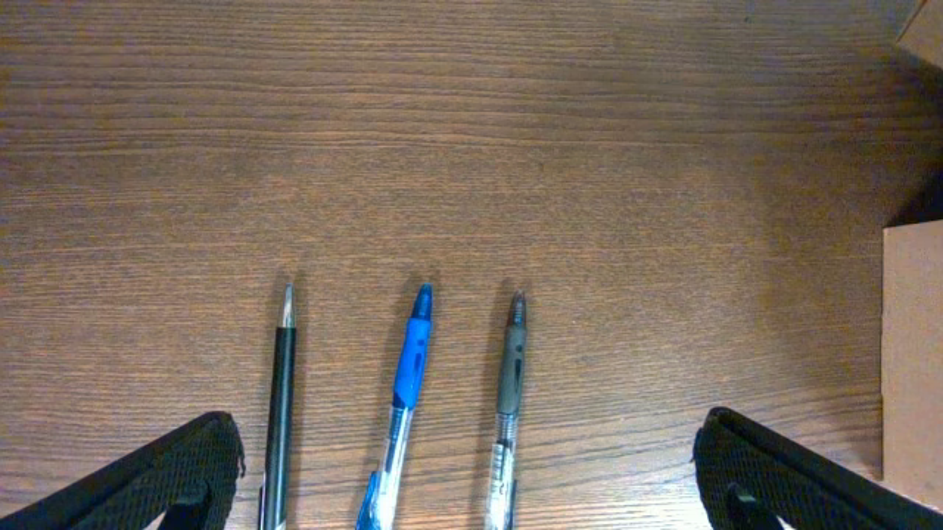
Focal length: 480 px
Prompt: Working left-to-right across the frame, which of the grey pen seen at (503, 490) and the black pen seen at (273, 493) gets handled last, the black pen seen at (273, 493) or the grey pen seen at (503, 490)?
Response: the grey pen

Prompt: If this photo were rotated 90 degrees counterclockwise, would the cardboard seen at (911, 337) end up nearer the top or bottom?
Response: top

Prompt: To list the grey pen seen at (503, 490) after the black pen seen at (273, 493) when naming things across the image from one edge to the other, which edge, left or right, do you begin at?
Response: left

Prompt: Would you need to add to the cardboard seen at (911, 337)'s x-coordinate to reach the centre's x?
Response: no

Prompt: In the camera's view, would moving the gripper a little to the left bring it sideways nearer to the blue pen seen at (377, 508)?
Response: yes

